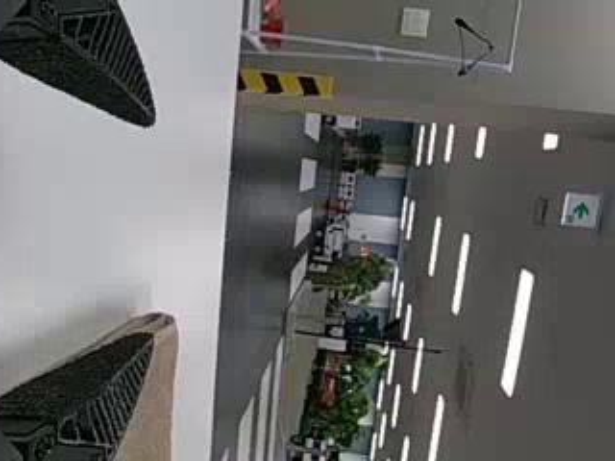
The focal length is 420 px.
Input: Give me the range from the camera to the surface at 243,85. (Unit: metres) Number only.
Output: 2.1
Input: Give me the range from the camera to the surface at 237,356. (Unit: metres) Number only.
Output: 4.2
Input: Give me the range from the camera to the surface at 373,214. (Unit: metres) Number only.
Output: 12.1
